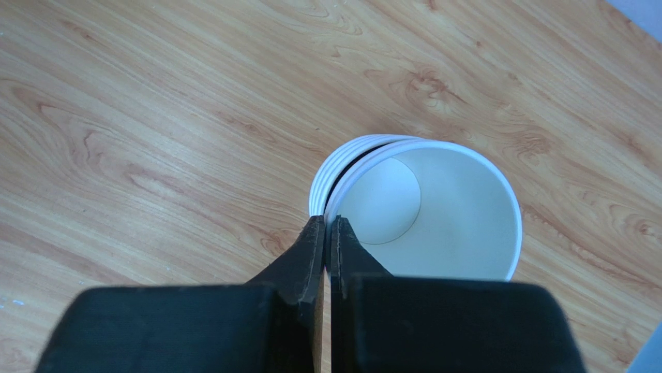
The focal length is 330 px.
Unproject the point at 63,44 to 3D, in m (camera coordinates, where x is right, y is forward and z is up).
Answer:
(-0.208, 0.261, 0.111)

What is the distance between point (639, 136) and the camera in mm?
327

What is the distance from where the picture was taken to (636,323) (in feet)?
1.18

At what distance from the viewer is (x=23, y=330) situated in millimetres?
292

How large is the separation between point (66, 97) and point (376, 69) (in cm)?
25.7

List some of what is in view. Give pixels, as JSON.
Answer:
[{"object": "top cup", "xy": [432, 203]}]

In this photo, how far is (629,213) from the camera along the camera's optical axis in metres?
0.34

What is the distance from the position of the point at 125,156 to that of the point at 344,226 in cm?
23.5

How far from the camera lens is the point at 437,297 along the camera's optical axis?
3.3 cm

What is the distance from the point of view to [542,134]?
316 mm

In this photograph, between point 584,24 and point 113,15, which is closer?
point 113,15

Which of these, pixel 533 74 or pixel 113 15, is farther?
pixel 533 74

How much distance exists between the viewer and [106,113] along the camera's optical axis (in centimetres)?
27.2

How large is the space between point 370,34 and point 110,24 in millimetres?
210

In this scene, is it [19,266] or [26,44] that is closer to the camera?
[26,44]

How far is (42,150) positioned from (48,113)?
31 millimetres

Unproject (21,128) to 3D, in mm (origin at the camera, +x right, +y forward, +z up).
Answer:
(-247, 267, 46)

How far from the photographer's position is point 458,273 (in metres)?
0.17
